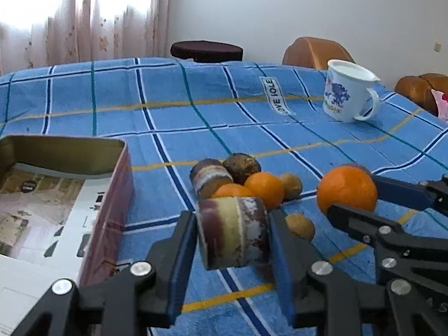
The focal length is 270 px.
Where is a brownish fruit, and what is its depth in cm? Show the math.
Location: (291, 180)
Edges: (289, 172), (294, 198)
Apparent size = √((294 − 289)² + (198 − 172)²) = 26 px
Actual size ≈ 2.5 cm
Depth = focal length × actual size ÷ apparent size = 270 × 2.5 ÷ 26 = 26.0 cm
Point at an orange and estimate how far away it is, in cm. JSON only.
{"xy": [347, 184], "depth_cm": 16.8}
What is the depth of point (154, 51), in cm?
221.4
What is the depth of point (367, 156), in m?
0.353
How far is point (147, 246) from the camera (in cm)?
18.4
